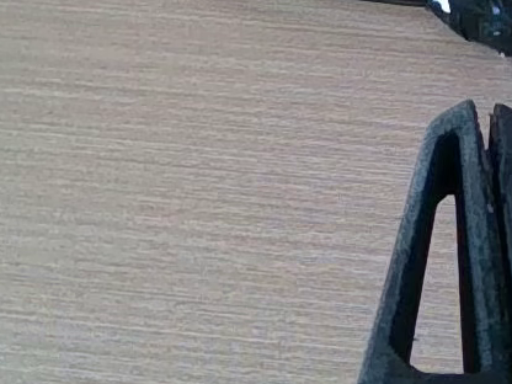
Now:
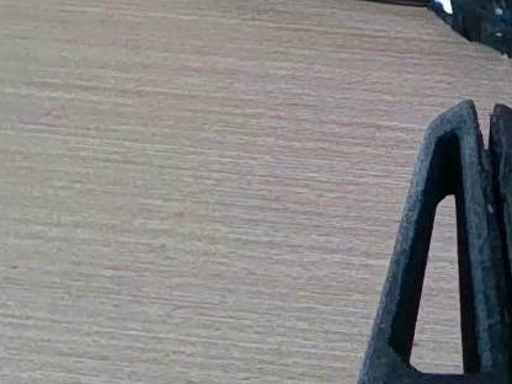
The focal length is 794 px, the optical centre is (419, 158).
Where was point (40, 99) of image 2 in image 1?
[42, 98]
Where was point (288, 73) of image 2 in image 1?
[288, 72]
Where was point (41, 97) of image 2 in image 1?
[43, 97]
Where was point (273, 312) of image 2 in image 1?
[274, 307]
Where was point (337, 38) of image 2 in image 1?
[337, 38]
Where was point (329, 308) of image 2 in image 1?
[328, 303]
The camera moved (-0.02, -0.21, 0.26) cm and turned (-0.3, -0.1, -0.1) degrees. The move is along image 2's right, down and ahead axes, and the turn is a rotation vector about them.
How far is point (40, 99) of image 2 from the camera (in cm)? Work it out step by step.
Same point in image 1: (42, 98)
Lens distortion: small
With the camera's turn undone = (42, 98) rotated by (0.3, 0.1, 0.1) degrees = (44, 93)
Shift in y = 93 - 99 = -6 px, too small to triangulate
Depth by eye: about 25.9 cm
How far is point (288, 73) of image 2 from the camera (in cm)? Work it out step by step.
Same point in image 1: (288, 72)
Lens distortion: small
With the camera's turn undone = (288, 72) rotated by (0.3, 0.1, 0.1) degrees = (290, 68)
Shift in y = 68 - 73 = -5 px, too small to triangulate
Depth by eye: about 26.5 cm
